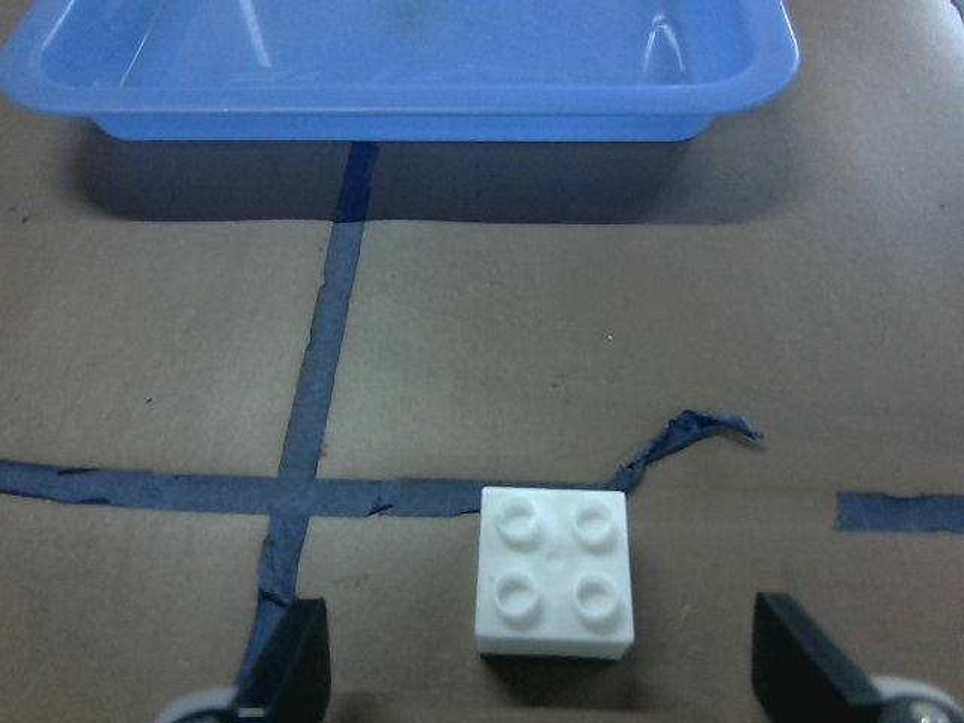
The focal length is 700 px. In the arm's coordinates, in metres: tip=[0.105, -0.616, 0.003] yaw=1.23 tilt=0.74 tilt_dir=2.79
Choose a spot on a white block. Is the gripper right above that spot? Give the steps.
White block: at (553, 594)
Going straight down, the gripper lands at: (536, 613)
Offset right in the image ≈ 0.002 m
Offset up in the image ≈ -0.002 m
Image right, in the arm's axes = (cos(yaw), sin(yaw)) = (cos(1.23), sin(1.23)) = (0.334, 0.942)
Image up, in the arm's axes = (-sin(yaw), cos(yaw)) = (-0.942, 0.334)
Move = offset right × image right + offset up × image up = 0.002 × (0.334, 0.942) + (-0.002) × (-0.942, 0.334) = (0.003, 0.001) m
New position = tip + move = (0.105, -0.616) + (0.003, 0.001) = (0.108, -0.615) m
Distance to move = √(0.003² + 0.001²) = 0.003 m
Lined up (within 0.02 m)? 0.003 < 0.02, so yes
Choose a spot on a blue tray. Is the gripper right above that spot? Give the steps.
Blue tray: at (155, 68)
Going straight down, the gripper lands at: (536, 613)
Offset right in the image ≈ -0.139 m
Offset up in the image ≈ 0.212 m
Image right, in the arm's axes = (cos(yaw), sin(yaw)) = (cos(1.23), sin(1.23)) = (0.334, 0.942)
Image up, in the arm's axes = (-sin(yaw), cos(yaw)) = (-0.942, 0.334)
Move = offset right × image right + offset up × image up = -0.139 × (0.334, 0.942) + 0.212 × (-0.942, 0.334) = (-0.246, -0.060) m
New position = tip + move = (0.105, -0.616) + (-0.246, -0.060) = (-0.141, -0.676) m
Distance to move = √((-0.246)² + (-0.060)²) = 0.253 m
Lined up (within 0.02 m)? 0.253 ≥ 0.02, so no
